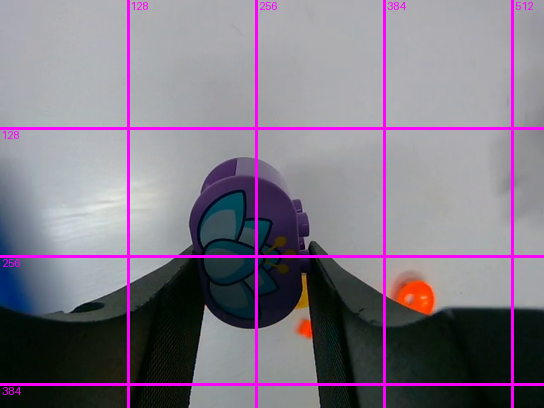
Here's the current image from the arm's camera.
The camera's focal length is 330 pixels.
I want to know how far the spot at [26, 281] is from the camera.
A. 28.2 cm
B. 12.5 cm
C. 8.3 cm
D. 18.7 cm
A.
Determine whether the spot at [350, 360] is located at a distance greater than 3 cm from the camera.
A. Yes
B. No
A.
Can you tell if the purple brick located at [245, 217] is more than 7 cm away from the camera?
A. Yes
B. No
A.
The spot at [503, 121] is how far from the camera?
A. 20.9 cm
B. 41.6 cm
B.
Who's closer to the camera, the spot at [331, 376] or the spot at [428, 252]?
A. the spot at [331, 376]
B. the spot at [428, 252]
A.
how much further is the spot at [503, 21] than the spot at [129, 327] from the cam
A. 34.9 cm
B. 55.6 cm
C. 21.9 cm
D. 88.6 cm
A.
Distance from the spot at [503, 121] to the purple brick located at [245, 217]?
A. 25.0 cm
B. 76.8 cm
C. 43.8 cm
C.
